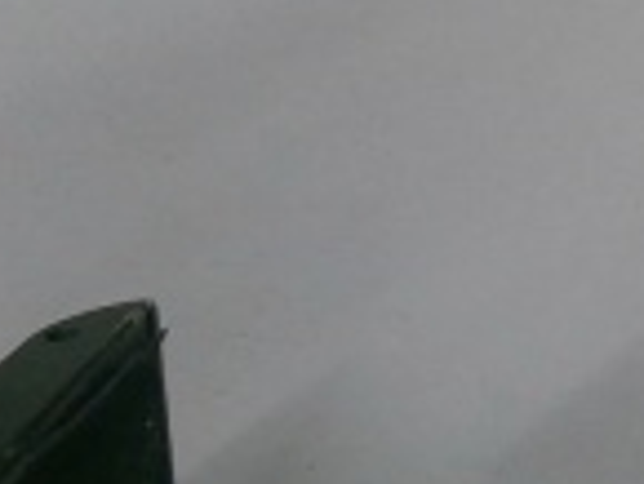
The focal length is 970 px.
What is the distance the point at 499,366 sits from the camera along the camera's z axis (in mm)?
125

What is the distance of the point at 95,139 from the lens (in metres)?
0.147

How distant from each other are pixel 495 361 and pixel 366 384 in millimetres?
17

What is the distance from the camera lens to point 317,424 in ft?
0.406

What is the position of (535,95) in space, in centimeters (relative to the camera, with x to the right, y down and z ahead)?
(3.2, -2.2, 14.4)

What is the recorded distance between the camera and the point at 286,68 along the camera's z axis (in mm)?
150

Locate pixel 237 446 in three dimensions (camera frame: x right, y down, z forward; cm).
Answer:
(-1.0, 2.6, 12.3)

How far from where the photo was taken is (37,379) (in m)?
0.083

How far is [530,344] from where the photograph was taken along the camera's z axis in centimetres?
12.6

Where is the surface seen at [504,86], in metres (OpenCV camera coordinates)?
(0.028, -0.023, 0.145)

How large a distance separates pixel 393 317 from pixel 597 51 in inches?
2.13

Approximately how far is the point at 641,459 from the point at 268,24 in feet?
0.283

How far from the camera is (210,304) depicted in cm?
13.3

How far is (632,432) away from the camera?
118 millimetres

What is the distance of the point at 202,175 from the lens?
14.3 centimetres

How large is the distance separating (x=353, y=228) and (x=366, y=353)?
19mm

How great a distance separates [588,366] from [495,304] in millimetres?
15

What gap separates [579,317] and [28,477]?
3.06 inches
